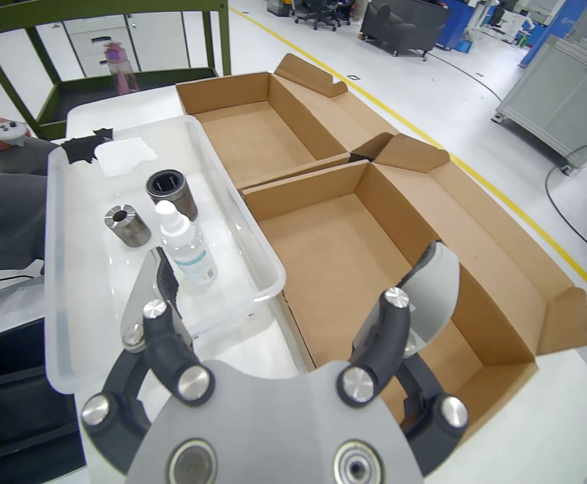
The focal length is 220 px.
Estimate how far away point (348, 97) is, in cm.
60.8
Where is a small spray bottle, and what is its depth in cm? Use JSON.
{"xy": [188, 244], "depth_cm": 21.3}
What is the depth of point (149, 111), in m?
0.491
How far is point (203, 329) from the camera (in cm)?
18.4
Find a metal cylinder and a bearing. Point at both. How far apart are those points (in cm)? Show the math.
Metal cylinder: pixel (127, 226), depth ≈ 27.7 cm
Bearing: pixel (171, 193), depth ≈ 27.9 cm
Gap in the image plane ≈ 7.1 cm
Depth gap = 27.9 − 27.7 = 0.2 cm
Total distance = √(gap in the image plane² + depth gap²) = √(7.1² + 0.2²) = 7.1 cm
